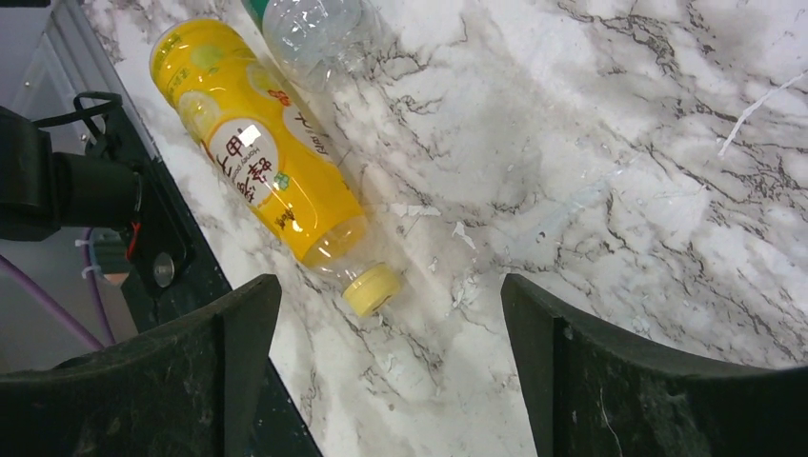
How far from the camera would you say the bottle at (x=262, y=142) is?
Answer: 23.3 cm from the camera.
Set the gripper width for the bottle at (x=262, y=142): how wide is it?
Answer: Around 5.9 cm, I'd say.
